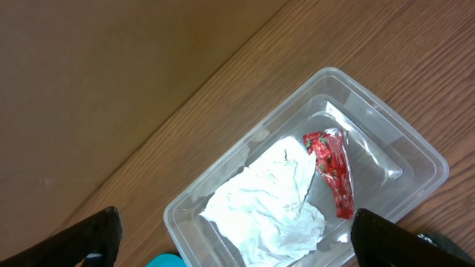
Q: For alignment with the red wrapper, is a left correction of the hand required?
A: No
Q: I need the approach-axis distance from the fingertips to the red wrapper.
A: About 10.2 inches
